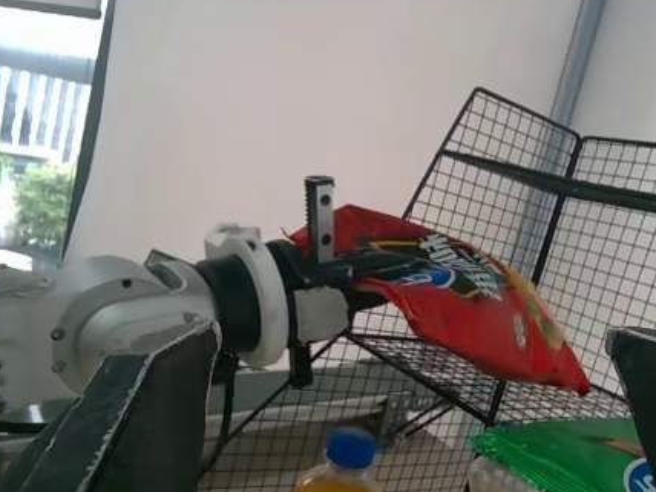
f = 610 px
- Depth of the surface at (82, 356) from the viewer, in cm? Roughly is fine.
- About 25 cm from the camera.
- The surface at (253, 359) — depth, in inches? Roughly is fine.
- Approximately 12 in.
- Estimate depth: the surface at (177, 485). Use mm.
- About 80 mm from the camera.
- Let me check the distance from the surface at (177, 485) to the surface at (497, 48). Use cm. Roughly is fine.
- Around 86 cm.
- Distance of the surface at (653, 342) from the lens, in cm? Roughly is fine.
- Approximately 9 cm.
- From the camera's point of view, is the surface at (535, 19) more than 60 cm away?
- yes
